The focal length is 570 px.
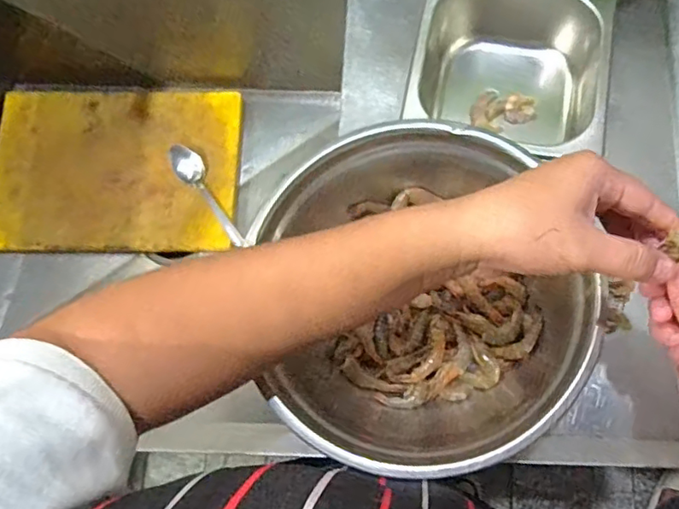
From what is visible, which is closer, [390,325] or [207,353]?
[207,353]

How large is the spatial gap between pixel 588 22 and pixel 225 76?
64.3 centimetres

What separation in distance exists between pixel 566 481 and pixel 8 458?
4.091 feet

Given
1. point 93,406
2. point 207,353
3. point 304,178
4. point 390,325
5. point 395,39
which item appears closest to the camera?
point 93,406

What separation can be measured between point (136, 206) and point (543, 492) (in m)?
1.014

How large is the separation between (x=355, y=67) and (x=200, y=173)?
389 mm

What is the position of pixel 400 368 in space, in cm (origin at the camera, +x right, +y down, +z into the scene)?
(4.9, 8.7, 42.2)

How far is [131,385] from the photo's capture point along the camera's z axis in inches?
11.24

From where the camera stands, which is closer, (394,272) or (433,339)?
(394,272)

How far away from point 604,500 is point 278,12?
1.164 m

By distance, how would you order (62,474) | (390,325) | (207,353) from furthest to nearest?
(390,325) > (207,353) > (62,474)

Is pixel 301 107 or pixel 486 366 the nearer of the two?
pixel 486 366

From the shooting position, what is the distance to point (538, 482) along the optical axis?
1.208m

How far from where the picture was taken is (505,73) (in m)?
0.545

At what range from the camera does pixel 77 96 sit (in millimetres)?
955

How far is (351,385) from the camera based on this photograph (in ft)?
1.422

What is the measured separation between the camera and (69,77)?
1.062 metres

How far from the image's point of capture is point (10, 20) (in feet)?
3.193

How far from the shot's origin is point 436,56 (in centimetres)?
51.6

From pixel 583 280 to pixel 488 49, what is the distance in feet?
0.926

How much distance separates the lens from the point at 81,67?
1064mm

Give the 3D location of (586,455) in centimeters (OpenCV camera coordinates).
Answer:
(19.4, 15.8, 41.4)

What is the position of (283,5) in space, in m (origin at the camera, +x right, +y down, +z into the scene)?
(-0.071, -0.354, 0.862)
